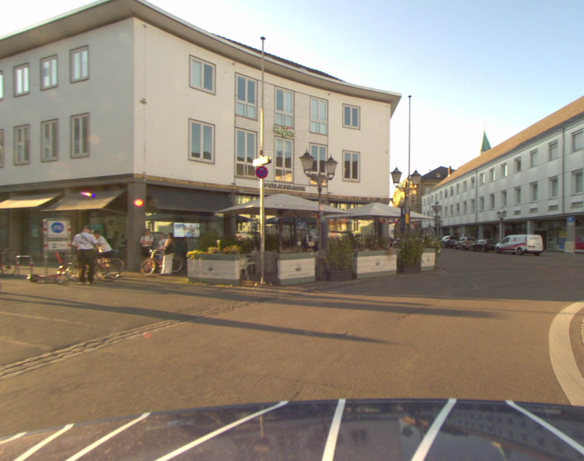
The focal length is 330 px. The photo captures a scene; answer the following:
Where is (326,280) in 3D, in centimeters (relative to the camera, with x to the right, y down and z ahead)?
(139, 182, 1177)

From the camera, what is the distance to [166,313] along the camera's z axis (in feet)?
25.1

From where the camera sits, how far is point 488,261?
18942 mm

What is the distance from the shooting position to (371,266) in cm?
1181

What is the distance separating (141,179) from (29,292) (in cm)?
603

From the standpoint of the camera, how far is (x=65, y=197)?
57.2 ft

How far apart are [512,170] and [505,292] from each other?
116 feet

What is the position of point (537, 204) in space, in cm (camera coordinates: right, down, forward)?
(2581, -272, 3054)

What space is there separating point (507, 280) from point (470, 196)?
43291mm

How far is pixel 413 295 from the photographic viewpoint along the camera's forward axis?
8500 millimetres

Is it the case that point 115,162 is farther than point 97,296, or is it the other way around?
point 115,162

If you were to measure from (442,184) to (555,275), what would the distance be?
6150 centimetres

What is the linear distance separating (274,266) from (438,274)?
696 cm

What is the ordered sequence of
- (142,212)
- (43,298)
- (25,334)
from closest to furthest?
(25,334)
(43,298)
(142,212)

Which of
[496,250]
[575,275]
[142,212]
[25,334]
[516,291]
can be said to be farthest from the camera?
[496,250]

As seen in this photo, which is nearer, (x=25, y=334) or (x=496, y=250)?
(x=25, y=334)

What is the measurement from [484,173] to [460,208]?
9.57m

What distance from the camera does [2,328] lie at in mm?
6794

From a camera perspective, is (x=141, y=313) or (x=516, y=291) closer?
(x=141, y=313)

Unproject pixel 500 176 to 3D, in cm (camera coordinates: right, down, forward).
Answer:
(2700, -692, 3827)

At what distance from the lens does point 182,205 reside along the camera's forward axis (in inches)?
623

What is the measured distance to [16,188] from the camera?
19.4m

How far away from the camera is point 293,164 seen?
19.7 meters
